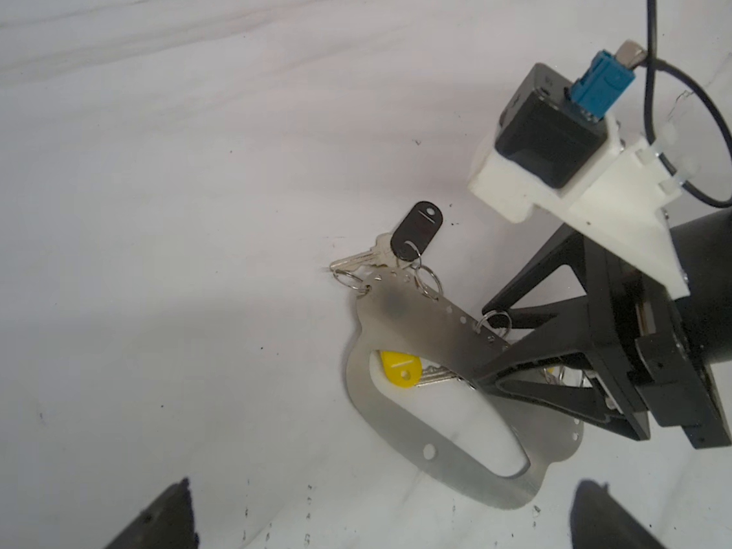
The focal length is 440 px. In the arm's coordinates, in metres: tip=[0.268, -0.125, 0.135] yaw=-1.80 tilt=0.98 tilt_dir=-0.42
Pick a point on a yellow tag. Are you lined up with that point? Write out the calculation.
Yellow tag: pixel (401, 366)
Spot straight below the gripper: (306, 512)
Gap right in the image ≈ 0.047 m
Gap up in the image ≈ 0.066 m
Image right, in the arm's axes = (cos(yaw), sin(yaw)) = (cos(-1.80), sin(-1.80)) = (-0.227, -0.974)
Image up, in the arm's axes = (-sin(yaw), cos(yaw)) = (0.974, -0.227)
Move = gap right × image right + gap up × image up = 0.047 × (-0.227, -0.974) + 0.066 × (0.974, -0.227) = (0.054, -0.061) m
Goal = tip + move = (0.268, -0.125) + (0.054, -0.061) = (0.322, -0.186) m
Distance to move = √(0.054² + (-0.061)²) = 0.081 m
Lined up (within 0.02 m)? 0.081 ≥ 0.02, so no
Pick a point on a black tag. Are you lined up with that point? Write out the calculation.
Black tag: pixel (419, 226)
Spot straight below the gripper: (306, 512)
Gap right in the image ≈ 0.062 m
Gap up in the image ≈ 0.154 m
Image right, in the arm's axes = (cos(yaw), sin(yaw)) = (cos(-1.80), sin(-1.80)) = (-0.227, -0.974)
Image up, in the arm's axes = (-sin(yaw), cos(yaw)) = (0.974, -0.227)
Move = gap right × image right + gap up × image up = 0.062 × (-0.227, -0.974) + 0.154 × (0.974, -0.227) = (0.136, -0.095) m
Goal = tip + move = (0.268, -0.125) + (0.136, -0.095) = (0.404, -0.220) m
Distance to move = √(0.136² + (-0.095)²) = 0.166 m
Lined up (within 0.02 m)? 0.166 ≥ 0.02, so no
